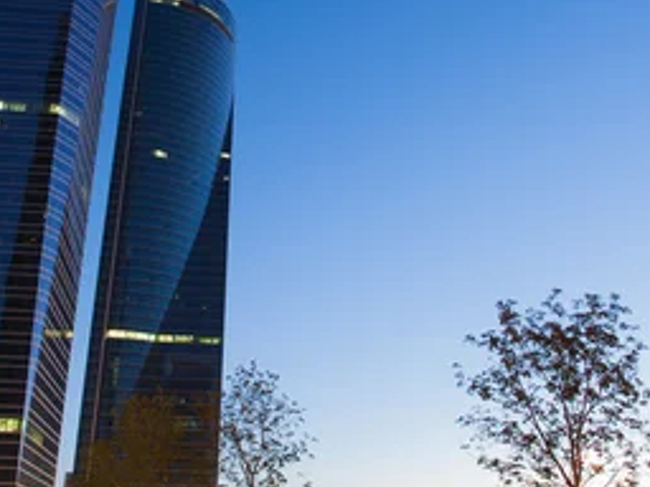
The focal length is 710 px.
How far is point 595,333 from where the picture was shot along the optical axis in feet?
77.7

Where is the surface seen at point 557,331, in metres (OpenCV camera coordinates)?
(7.53, 2.82, 23.90)

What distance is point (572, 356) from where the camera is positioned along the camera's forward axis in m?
23.7

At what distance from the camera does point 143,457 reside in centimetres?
4253

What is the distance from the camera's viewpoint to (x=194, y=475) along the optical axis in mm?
38865

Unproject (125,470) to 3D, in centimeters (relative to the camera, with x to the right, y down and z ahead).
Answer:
(-1213, 1363, 4404)

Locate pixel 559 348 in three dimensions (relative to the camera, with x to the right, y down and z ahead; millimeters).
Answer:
(7537, 3365, 23722)

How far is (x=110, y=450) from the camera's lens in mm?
57731

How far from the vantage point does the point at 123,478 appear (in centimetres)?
4456

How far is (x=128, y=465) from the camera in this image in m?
43.7

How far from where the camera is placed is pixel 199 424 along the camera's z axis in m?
38.2

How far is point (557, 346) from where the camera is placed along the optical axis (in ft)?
77.8
